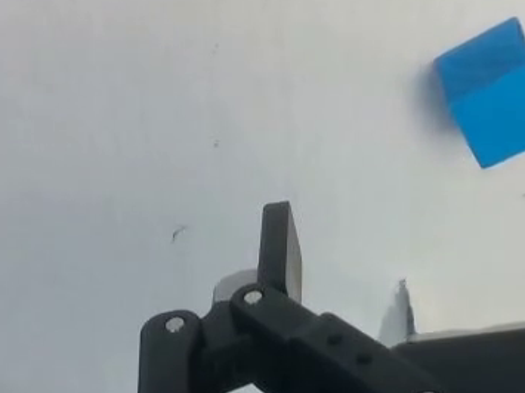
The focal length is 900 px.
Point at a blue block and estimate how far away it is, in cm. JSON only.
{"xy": [497, 98], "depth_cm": 47.4}
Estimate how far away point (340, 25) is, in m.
0.493
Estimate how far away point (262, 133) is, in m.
0.538
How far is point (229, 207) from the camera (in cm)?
57.5
